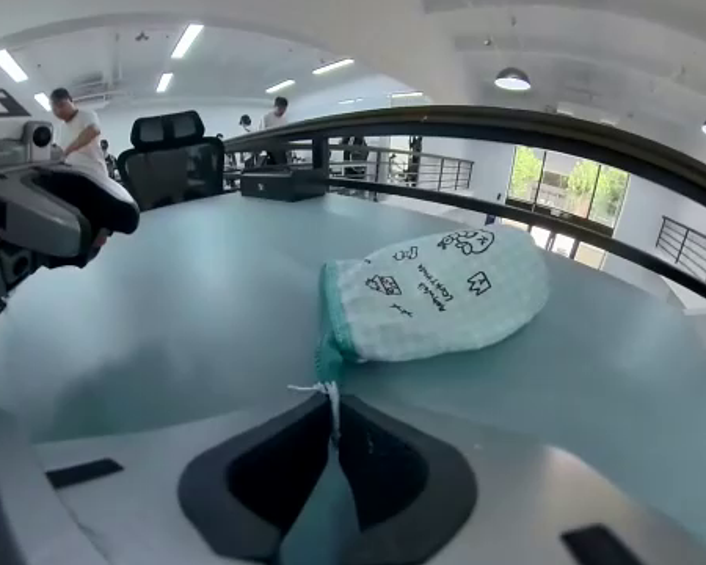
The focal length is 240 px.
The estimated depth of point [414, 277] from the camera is 200 mm.
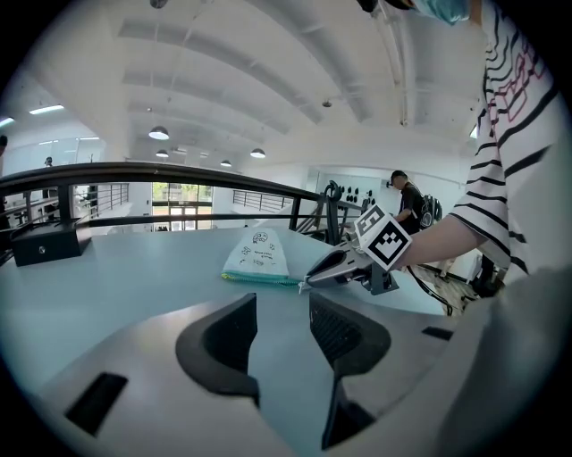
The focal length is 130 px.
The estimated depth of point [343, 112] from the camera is 3039 mm.
